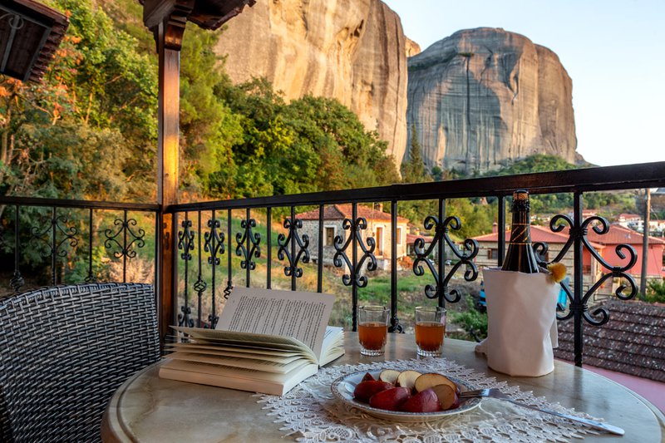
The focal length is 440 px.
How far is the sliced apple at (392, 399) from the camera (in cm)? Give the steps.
Endpoints: (370, 398), (408, 398)
True size ≈ 4.3 cm
Size in pixels = 408 − 370 = 38 px
Depth = focal length × true size / size in pixels = 440 × 4.3 / 38 = 49.8 cm
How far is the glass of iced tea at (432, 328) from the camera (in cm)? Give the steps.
Endpoints: (430, 306), (429, 356)
True size ≈ 8.8 cm
Size in pixels = √((430 − 429)² + (356 − 306)²) = 50 px
Depth = focal length × true size / size in pixels = 440 × 8.8 / 50 = 77.4 cm
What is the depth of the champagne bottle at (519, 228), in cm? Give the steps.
Endpoints: (526, 190), (516, 272)
True size ≈ 12.8 cm
Size in pixels = √((526 − 516)² + (272 − 190)²) = 83 px
Depth = focal length × true size / size in pixels = 440 × 12.8 / 83 = 67.9 cm
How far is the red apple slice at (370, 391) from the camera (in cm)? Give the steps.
Endpoints: (353, 396), (393, 386)
True size ≈ 4.9 cm
Size in pixels = √((393 − 353)² + (396 − 386)²) = 41 px
Depth = focal length × true size / size in pixels = 440 × 4.9 / 41 = 52.6 cm
